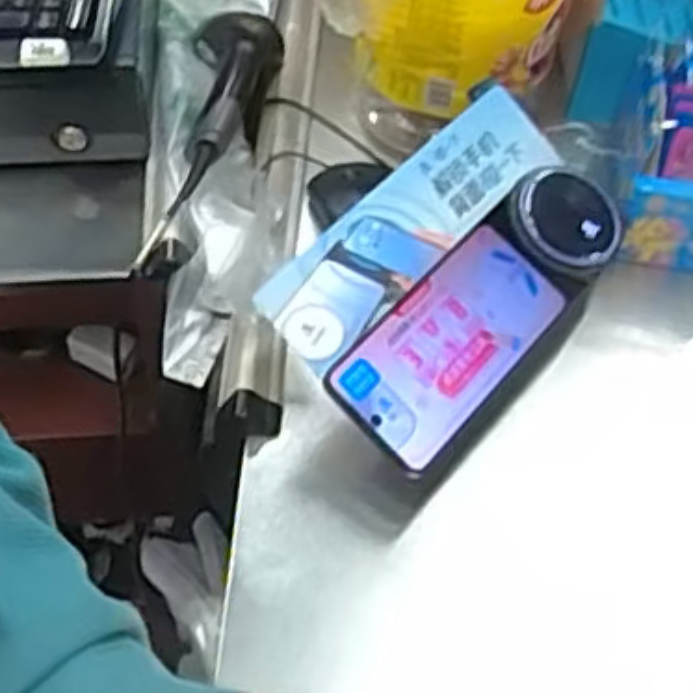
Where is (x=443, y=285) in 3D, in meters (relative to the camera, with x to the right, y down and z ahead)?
(0.056, -0.039, 0.620)

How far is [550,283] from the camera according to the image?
2.090 feet

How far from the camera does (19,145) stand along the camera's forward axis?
71.9cm

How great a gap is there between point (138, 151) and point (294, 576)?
32.0 cm

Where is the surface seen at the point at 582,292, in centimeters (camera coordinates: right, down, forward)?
(14.1, -3.6, 64.1)

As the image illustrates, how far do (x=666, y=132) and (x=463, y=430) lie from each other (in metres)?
0.220

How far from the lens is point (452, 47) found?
0.672 meters

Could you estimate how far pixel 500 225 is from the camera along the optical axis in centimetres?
64.6

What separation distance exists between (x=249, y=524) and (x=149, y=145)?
280 mm

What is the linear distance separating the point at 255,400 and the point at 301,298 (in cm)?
8.0

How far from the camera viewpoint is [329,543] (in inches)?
23.92

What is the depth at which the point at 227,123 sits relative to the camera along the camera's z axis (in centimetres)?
73.4

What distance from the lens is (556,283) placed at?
2.098ft

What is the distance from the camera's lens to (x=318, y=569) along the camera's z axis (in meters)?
0.602

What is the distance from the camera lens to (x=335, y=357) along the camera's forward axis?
0.587 m

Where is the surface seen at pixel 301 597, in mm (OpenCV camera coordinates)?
(-26, 132, 595)
